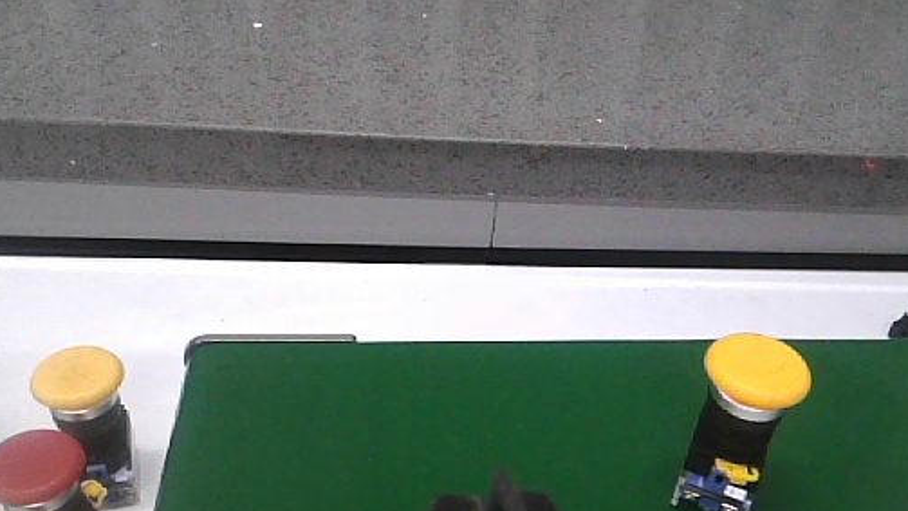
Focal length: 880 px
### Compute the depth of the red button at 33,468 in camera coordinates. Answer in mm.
about 350 mm

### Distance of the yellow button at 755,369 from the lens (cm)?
about 32.5 cm

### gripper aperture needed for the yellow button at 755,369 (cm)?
about 3.7 cm

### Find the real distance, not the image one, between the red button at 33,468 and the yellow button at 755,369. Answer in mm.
about 280 mm

